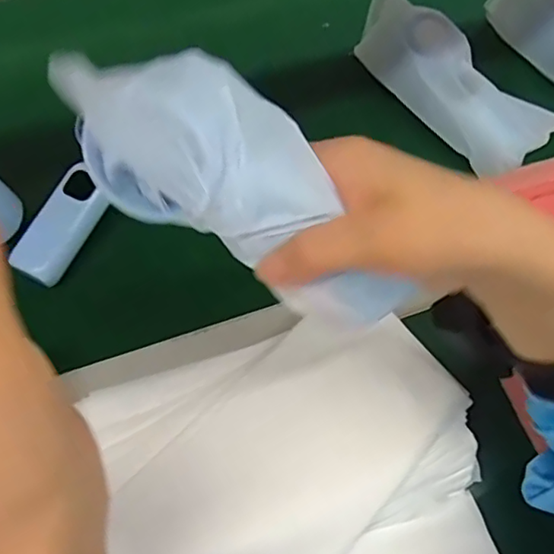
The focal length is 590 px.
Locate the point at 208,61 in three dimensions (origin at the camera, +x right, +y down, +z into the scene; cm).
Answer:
(-2.8, -8.8, 24.5)

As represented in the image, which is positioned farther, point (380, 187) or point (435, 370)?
point (435, 370)

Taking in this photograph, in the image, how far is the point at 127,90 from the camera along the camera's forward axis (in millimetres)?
219

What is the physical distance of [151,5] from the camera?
68.24 inches

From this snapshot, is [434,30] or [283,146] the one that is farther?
[434,30]

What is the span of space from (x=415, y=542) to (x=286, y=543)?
84 mm

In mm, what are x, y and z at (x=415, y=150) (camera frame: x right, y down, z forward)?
(122, -111, 522)

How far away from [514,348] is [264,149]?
0.170 m

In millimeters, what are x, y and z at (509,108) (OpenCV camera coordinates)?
(200, -145, 513)

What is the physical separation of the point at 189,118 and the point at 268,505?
26.1 cm

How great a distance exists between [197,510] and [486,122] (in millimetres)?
379

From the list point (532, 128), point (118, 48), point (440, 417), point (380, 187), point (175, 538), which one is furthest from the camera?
point (118, 48)

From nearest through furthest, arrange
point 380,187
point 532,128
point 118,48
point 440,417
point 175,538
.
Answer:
1. point 380,187
2. point 175,538
3. point 440,417
4. point 532,128
5. point 118,48

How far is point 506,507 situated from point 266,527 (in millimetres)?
158

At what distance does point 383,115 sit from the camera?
0.532 meters

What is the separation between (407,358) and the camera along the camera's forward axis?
0.410 metres

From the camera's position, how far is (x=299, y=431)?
0.400 meters

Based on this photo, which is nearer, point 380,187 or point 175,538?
point 380,187

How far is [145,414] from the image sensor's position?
39.2 cm

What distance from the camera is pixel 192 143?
22.7cm

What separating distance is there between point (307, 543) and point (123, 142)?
27.9cm

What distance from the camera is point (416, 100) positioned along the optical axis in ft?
1.700

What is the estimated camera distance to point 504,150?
1.623 ft
